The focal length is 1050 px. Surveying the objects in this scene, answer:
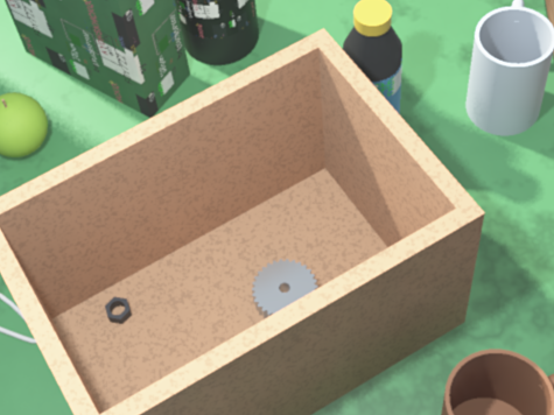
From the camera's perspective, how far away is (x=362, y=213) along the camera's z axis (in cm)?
91.6

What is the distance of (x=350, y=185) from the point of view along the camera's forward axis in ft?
2.97

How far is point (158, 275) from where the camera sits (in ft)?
2.95

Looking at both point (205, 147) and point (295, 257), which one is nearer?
point (205, 147)

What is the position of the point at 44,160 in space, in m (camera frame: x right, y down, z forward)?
(-0.216, -0.044, 0.975)

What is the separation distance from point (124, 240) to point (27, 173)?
0.17 metres

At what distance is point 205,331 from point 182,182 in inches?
4.99

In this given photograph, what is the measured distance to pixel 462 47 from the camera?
3.315ft

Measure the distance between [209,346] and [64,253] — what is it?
0.14m

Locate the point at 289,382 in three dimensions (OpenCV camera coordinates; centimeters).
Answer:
(0.9, 12.5, 75.5)

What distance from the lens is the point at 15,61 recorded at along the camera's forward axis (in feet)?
3.42

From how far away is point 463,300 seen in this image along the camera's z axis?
0.82 meters

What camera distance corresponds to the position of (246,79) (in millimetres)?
792

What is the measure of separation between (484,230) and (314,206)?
0.15 metres

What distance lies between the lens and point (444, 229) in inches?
28.06

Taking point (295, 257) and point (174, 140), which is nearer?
point (174, 140)

